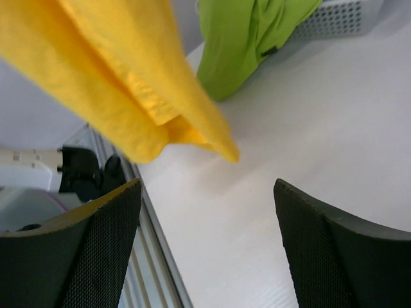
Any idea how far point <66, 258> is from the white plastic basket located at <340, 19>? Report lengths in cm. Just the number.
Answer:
50.0
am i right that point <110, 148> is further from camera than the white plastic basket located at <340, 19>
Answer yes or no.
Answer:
Yes
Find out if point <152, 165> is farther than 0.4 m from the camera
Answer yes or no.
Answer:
Yes
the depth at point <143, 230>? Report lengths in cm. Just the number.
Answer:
50.4
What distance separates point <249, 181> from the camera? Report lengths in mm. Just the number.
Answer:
449
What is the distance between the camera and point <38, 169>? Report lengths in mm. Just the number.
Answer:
407
